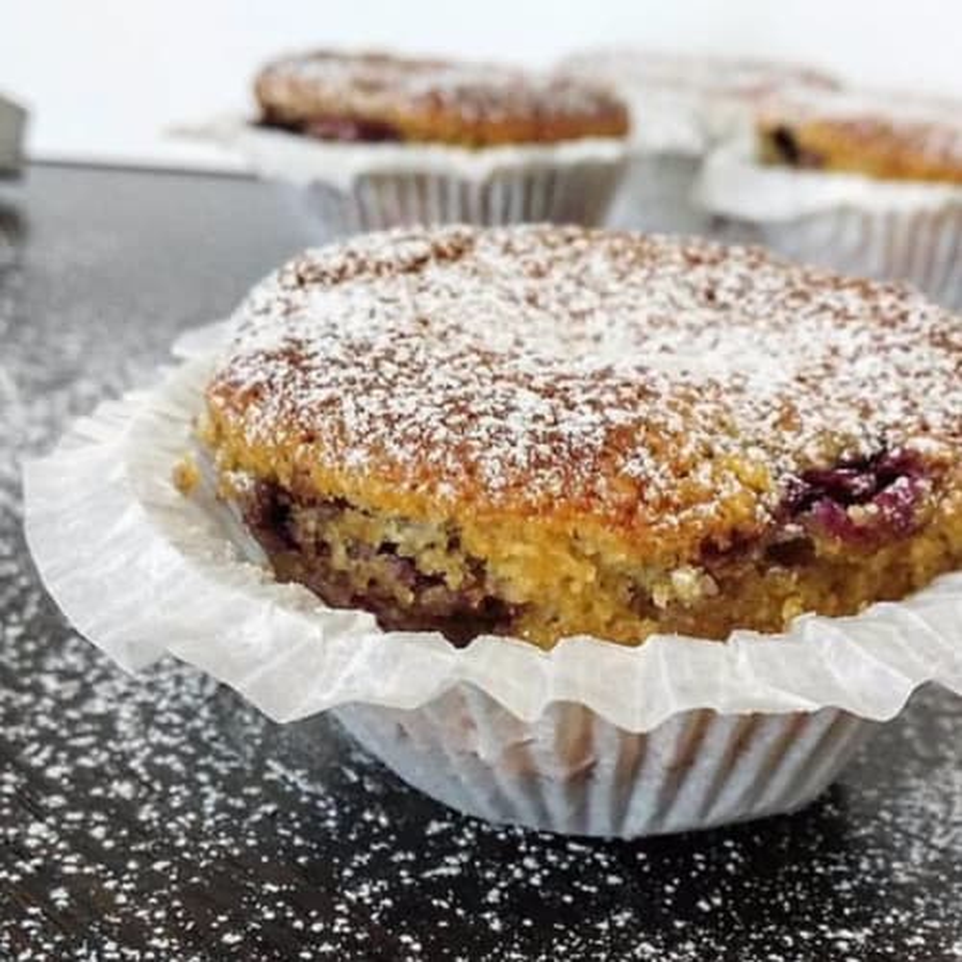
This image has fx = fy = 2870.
Input: Estimate the actual length of the golden brown cake top at (431, 101).
Output: 6.3 cm.
Input: Can you estimate how long the background muffin at (430, 143) is?
Output: 6.9 cm.
Input: How far into the scene is the background muffin at (430, 143), counting from the camera?
Output: 47.9 cm.
Input: How far from the background muffin at (430, 143) is the white paper liner at (608, 764)?
Output: 19.2 cm.
